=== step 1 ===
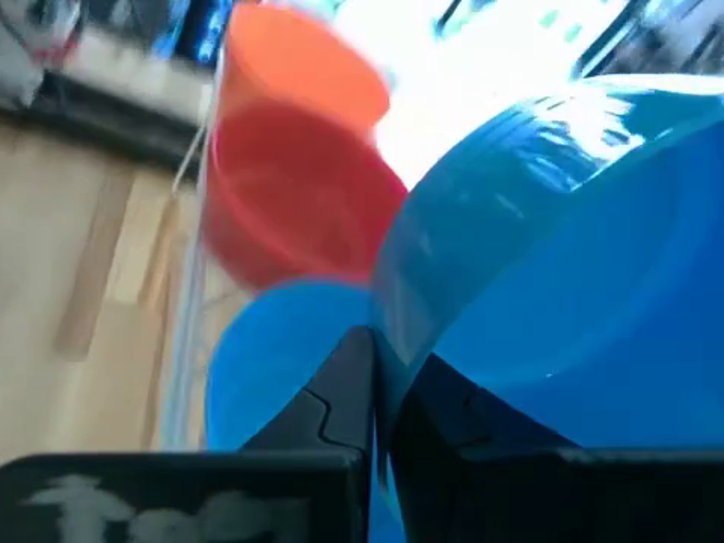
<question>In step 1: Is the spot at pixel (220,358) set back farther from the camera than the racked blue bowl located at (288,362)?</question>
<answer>no</answer>
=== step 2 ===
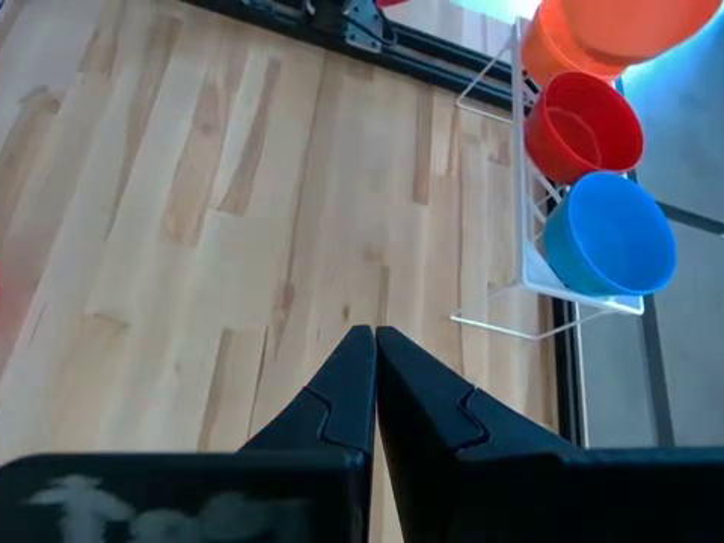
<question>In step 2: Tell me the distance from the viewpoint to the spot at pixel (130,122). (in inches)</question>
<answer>21.2 in</answer>
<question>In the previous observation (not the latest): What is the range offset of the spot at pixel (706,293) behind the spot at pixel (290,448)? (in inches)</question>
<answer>3.3 in</answer>
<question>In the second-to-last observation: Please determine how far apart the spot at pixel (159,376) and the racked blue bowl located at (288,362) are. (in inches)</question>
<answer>7.7 in</answer>
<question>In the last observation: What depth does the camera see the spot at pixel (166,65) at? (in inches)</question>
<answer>22.8 in</answer>
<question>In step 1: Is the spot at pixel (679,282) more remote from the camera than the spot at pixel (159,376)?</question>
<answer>no</answer>
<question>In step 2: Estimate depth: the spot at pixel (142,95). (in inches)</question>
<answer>21.8 in</answer>
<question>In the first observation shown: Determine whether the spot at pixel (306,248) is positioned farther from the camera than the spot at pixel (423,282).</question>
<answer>yes</answer>
